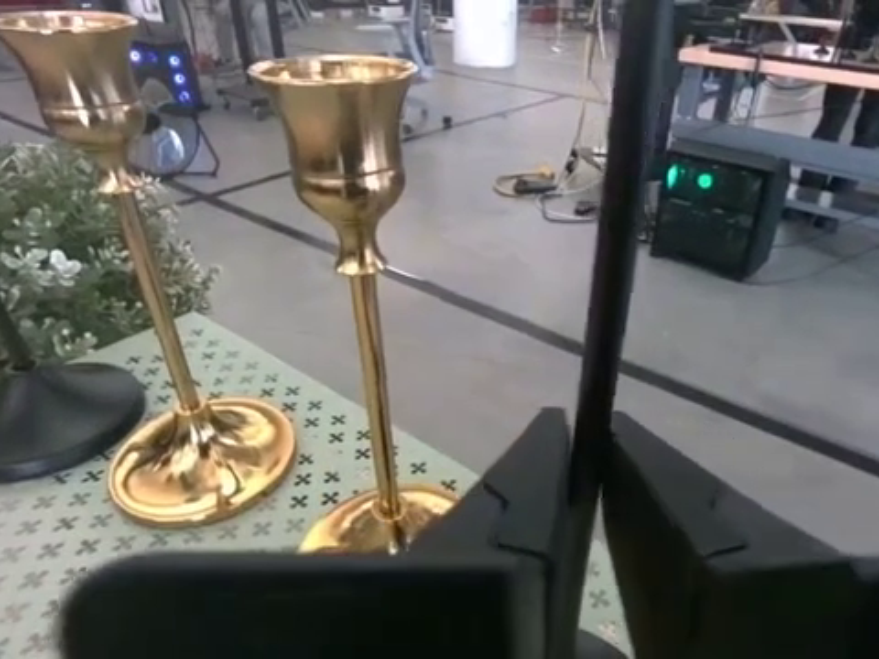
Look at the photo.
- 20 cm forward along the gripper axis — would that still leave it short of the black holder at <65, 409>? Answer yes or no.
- No
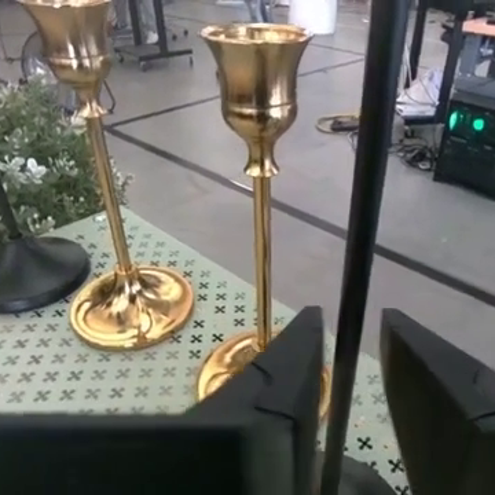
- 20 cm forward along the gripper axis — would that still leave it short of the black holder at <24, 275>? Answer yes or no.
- No
